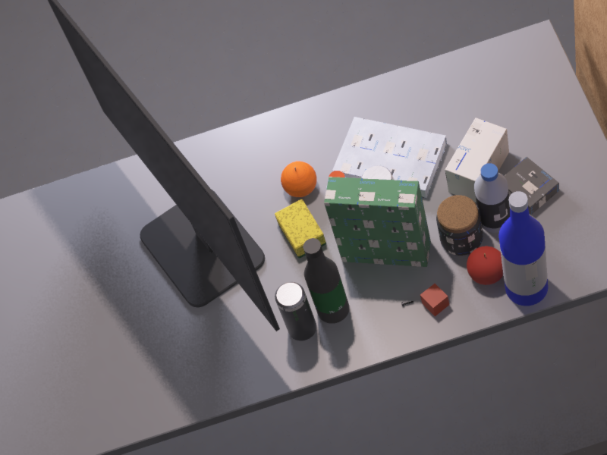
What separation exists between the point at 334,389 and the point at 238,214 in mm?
704

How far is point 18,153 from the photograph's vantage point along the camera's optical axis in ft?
12.776

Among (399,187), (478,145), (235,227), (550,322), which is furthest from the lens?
(550,322)

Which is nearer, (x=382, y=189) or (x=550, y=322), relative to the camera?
(x=382, y=189)

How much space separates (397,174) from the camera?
2.790 metres

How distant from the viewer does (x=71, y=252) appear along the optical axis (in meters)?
2.862

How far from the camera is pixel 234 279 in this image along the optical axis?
9.046 ft

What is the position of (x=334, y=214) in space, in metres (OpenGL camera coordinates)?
(0.054, 0.022, -2.601)

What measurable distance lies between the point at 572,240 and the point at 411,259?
29.2 centimetres

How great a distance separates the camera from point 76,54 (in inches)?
105.89

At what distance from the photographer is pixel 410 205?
253.7 centimetres

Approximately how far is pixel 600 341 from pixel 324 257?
1041mm

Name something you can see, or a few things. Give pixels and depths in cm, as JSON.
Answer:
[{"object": "jar", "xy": [459, 225], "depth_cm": 263.4}, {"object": "box", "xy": [532, 183], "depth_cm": 272.9}]

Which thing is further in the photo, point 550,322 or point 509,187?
point 550,322

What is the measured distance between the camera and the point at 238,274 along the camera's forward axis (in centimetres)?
253.8

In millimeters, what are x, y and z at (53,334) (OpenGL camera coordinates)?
(-467, -200, -2776)

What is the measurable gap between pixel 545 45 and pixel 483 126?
0.912 feet

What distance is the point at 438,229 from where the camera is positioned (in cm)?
267.2
